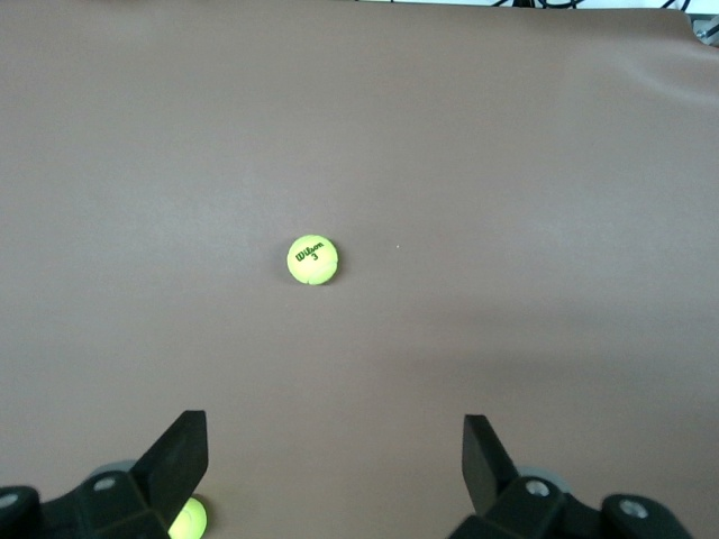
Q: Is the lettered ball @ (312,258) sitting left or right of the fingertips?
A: Left.
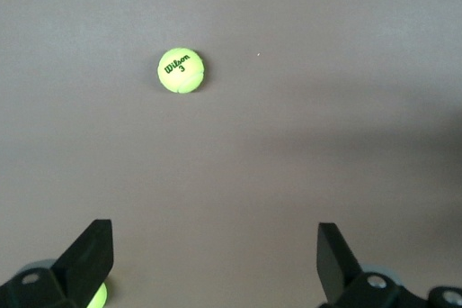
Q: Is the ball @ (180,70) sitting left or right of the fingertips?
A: Left.
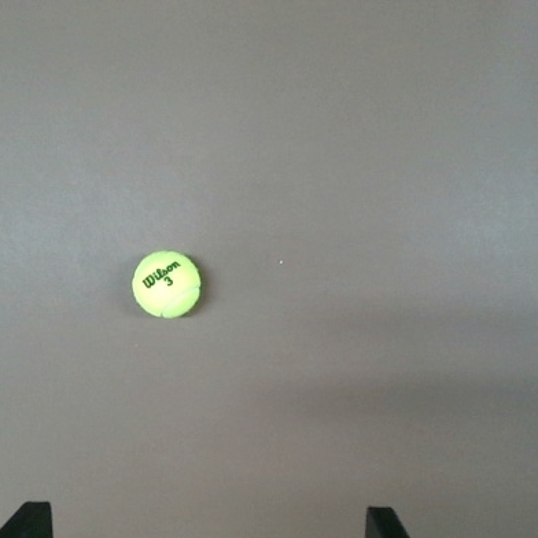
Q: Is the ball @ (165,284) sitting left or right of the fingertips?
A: Left.
